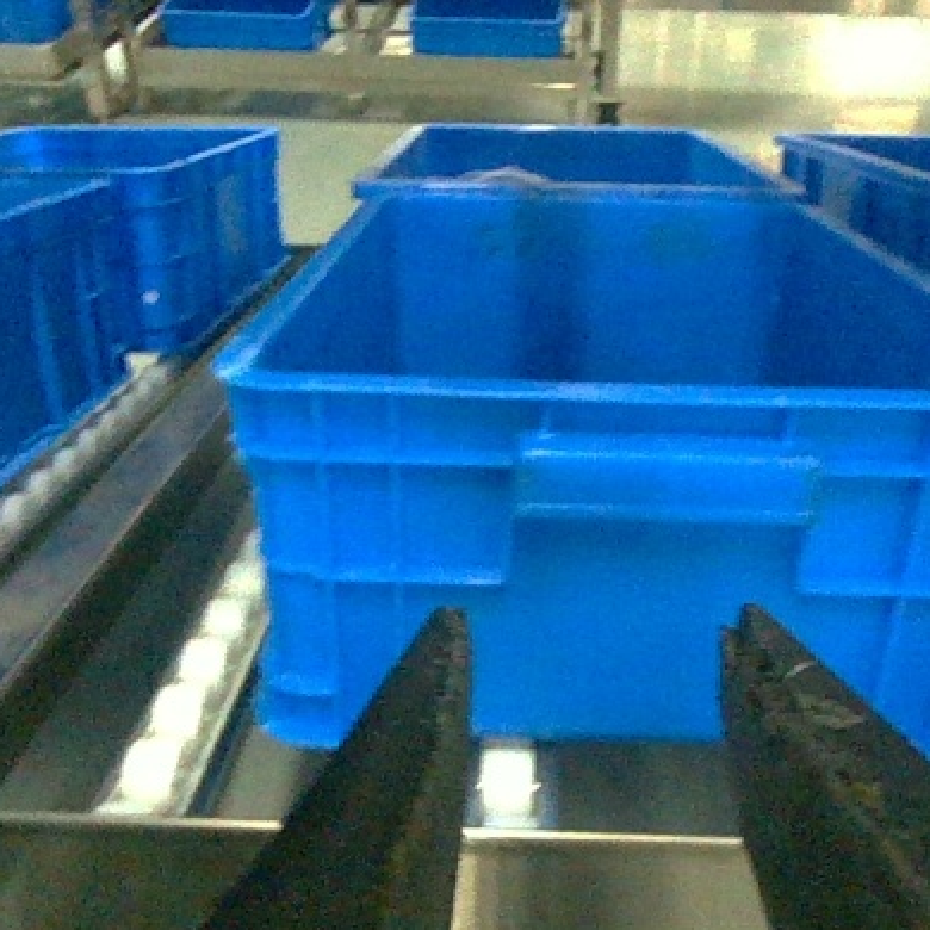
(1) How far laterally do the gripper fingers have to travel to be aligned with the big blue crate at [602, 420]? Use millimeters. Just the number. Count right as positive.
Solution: 21
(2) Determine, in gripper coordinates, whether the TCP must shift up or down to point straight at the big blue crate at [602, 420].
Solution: down
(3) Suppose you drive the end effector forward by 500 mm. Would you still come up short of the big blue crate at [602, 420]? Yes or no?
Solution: no
